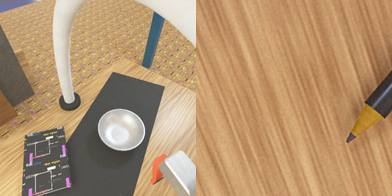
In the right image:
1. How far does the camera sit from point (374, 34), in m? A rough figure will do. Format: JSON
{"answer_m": 0.20}
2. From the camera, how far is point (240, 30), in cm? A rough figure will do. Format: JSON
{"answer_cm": 19}
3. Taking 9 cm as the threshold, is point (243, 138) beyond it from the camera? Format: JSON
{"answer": true}
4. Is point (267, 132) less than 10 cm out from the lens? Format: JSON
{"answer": false}
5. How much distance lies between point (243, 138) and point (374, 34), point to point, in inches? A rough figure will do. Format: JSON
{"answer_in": 4}
